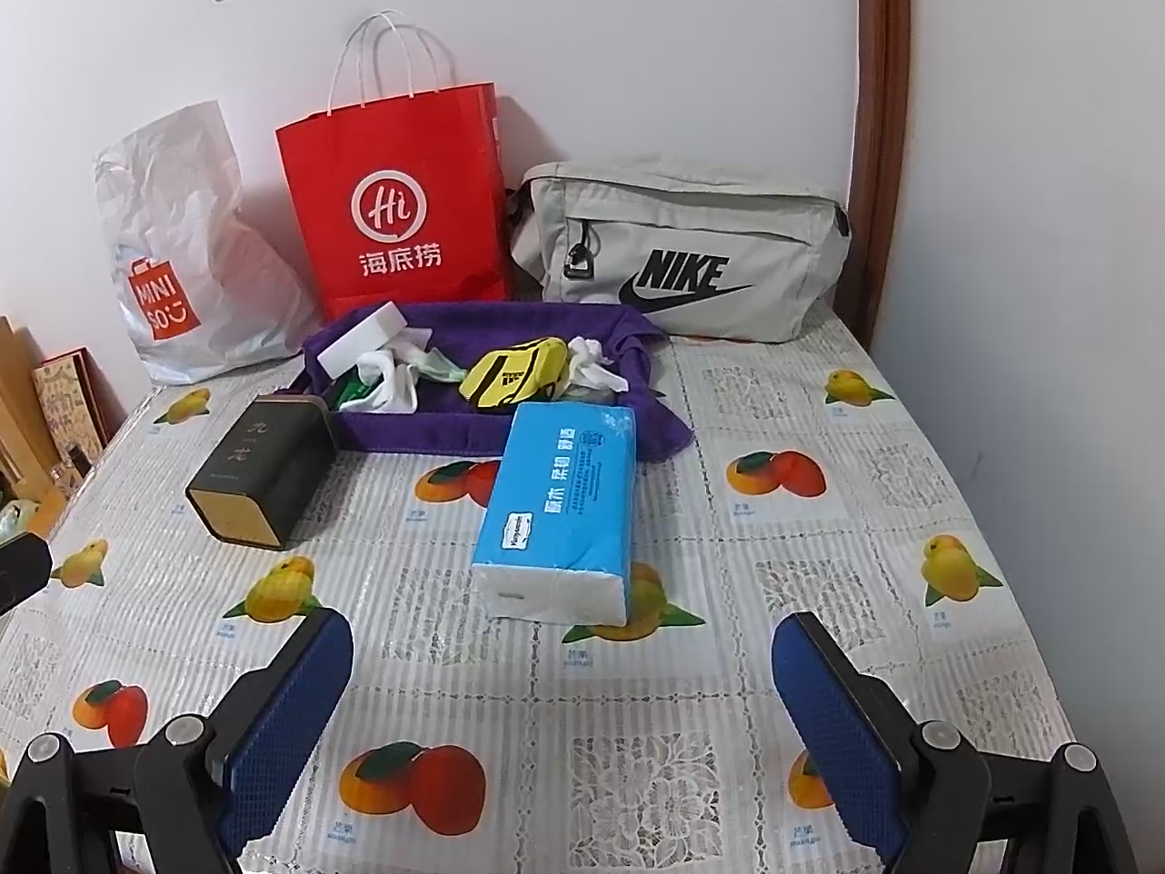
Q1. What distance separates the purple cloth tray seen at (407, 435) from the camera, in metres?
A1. From the viewpoint of this photo, the purple cloth tray seen at (407, 435) is 0.464 metres away.

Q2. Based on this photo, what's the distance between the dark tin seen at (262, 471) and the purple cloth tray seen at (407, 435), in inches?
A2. The dark tin seen at (262, 471) and the purple cloth tray seen at (407, 435) are 5.2 inches apart.

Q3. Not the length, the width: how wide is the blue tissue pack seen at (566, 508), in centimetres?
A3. The estimated width of the blue tissue pack seen at (566, 508) is 9.0 centimetres.

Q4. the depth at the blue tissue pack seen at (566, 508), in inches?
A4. The blue tissue pack seen at (566, 508) sits 13.2 inches from the camera.

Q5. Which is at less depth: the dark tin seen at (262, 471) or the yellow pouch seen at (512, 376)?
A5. Of the two, the dark tin seen at (262, 471) and the yellow pouch seen at (512, 376), the one nearest the camera is the dark tin.

